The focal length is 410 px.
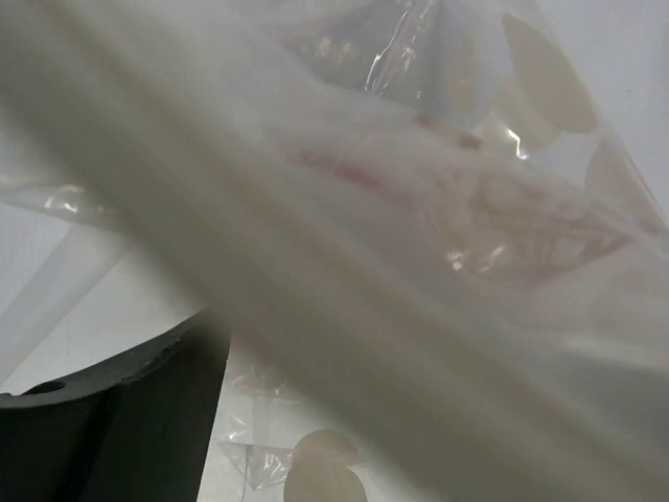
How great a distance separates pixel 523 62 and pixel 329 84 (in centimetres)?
8.6

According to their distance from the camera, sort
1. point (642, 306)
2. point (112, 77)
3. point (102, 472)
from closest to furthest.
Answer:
point (102, 472), point (112, 77), point (642, 306)

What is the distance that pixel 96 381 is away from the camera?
0.077 metres

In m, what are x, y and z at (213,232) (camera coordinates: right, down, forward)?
(-0.058, -0.010, 0.196)

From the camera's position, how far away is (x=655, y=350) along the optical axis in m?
0.209

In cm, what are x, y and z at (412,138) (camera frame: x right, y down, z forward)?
(3.6, -5.3, 18.7)

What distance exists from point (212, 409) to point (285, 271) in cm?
8.7

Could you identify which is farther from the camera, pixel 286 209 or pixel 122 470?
pixel 286 209

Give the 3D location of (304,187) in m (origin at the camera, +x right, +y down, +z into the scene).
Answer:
(-0.014, -0.031, 0.193)

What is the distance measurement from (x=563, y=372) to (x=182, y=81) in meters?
0.235

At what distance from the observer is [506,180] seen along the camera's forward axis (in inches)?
7.53

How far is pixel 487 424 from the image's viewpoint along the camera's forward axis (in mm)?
84

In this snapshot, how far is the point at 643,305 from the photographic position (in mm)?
204

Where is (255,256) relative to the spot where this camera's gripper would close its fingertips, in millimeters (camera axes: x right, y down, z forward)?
(-34, -19, 48)

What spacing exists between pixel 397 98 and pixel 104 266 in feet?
0.529

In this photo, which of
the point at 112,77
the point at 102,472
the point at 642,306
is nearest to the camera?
the point at 102,472

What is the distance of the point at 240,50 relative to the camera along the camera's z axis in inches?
6.97

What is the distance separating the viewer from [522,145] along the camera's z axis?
188 mm

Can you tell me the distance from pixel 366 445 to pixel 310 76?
17.9cm

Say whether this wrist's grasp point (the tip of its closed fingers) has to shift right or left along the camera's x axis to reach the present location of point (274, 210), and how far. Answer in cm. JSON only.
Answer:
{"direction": "left", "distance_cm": 2.5}

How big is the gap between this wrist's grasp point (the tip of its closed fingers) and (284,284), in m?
0.054

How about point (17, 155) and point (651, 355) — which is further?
point (651, 355)

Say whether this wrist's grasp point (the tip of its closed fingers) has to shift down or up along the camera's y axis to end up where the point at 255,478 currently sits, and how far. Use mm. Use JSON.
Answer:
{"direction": "down", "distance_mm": 95}

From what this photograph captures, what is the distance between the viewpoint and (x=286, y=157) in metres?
0.188

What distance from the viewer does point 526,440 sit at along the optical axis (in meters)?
0.067

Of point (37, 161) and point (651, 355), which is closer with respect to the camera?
point (37, 161)

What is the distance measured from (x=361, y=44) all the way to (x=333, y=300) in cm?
11.6
